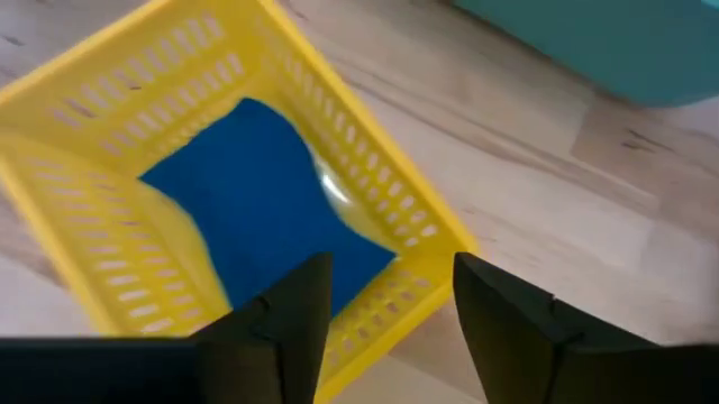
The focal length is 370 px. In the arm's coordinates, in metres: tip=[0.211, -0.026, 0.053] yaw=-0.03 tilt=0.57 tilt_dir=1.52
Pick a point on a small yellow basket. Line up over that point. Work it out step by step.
Small yellow basket: pixel (382, 219)
Spot straight below the gripper: (381, 270)
Offset right in the image: about 0.001 m
Offset up in the image: about 0.023 m
Image right, in the arm's axes = (cos(yaw), sin(yaw)) = (cos(-0.03), sin(-0.03)) = (1.000, -0.030)
Image up, in the arm's axes = (-sin(yaw), cos(yaw)) = (0.030, 1.000)
Move = offset right * image right + offset up * image up = 0.001 * (1.000, -0.030) + 0.023 * (0.030, 1.000) = (0.002, 0.023) m
New position = tip + move = (0.211, -0.026) + (0.002, 0.023) = (0.213, -0.003) m
Length of the move = sqrt(0.002^2 + 0.023^2) = 0.023 m
Lined up before moving (within 0.02 m)? 0.023 >= 0.02, so no
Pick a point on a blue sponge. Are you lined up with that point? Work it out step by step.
Blue sponge: pixel (253, 213)
Spot straight below the gripper: (381, 270)
Offset right in the image: about -0.060 m
Offset up in the image: about 0.026 m
Image right, in the arm's axes = (cos(yaw), sin(yaw)) = (cos(-0.03), sin(-0.03)) = (1.000, -0.030)
Image up, in the arm's axes = (-sin(yaw), cos(yaw)) = (0.030, 1.000)
Move = offset right * image right + offset up * image up = -0.060 * (1.000, -0.030) + 0.026 * (0.030, 1.000) = (-0.059, 0.028) m
New position = tip + move = (0.211, -0.026) + (-0.059, 0.028) = (0.152, 0.002) m
Length of the move = sqrt((-0.059)^2 + 0.028^2) = 0.065 m
Lined up (within 0.02 m)? 0.065 >= 0.02, so no
